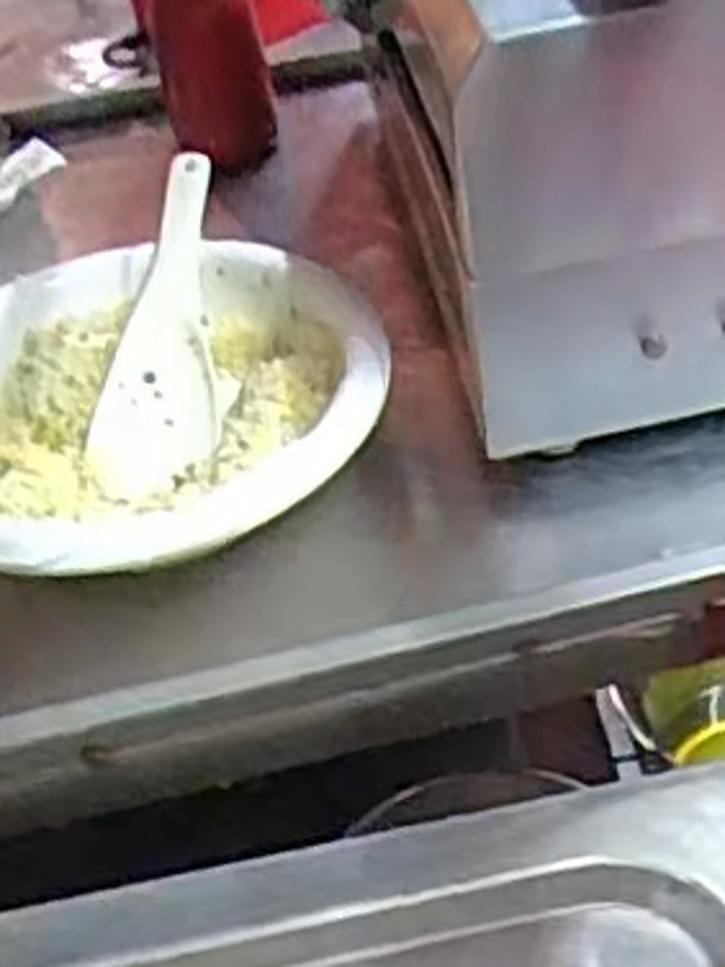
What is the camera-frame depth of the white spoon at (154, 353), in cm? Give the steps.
Edge pixels: (209, 159), (105, 492)
Actual size across the line of sight ≈ 17.9 cm
Size in the image = √((209 − 105)² + (492 − 159)²) = 349 px
Focal length ≈ 1440 px
Depth = focal length × actual size / size in the image = 1440 × 17.9 / 349 = 73.9 cm
